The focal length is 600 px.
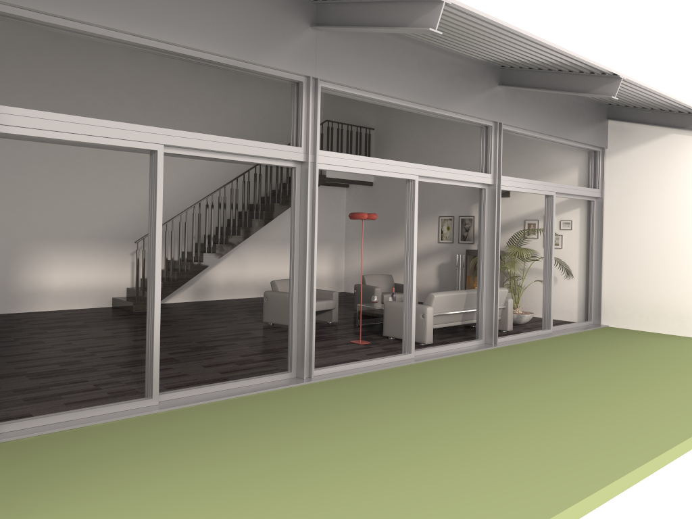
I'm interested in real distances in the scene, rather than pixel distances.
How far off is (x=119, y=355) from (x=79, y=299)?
4579 mm

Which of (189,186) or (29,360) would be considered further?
(189,186)

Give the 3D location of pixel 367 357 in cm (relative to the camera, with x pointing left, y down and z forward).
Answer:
(-26, 147, 731)

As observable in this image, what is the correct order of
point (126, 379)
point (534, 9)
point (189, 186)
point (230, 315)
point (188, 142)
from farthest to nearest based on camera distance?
point (189, 186) → point (534, 9) → point (230, 315) → point (126, 379) → point (188, 142)

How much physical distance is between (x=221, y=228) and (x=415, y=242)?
661 centimetres

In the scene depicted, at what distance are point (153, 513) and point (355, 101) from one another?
1307 cm

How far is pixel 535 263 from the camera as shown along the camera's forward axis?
1137cm

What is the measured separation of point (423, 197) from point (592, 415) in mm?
8740

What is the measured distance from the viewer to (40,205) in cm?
1063

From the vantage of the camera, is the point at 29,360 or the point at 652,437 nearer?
the point at 652,437

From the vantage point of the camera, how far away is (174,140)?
5.11 meters

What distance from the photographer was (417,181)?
7.19m

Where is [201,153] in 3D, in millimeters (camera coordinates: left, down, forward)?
(1295, -741, 5375)

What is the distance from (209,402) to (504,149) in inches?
338

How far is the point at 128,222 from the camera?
1169 cm

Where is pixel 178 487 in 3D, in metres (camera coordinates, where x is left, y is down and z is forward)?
(0.98, 1.46, 3.49)

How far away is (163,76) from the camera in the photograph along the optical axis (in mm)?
13156

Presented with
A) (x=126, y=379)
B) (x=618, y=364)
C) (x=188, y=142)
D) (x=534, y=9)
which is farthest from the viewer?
(x=534, y=9)

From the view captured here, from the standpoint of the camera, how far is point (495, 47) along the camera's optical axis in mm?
6670

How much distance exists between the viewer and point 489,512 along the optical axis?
3258 mm

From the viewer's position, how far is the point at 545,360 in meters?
7.34

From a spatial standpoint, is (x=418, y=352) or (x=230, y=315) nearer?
(x=418, y=352)

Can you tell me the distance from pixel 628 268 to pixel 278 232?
24.6ft
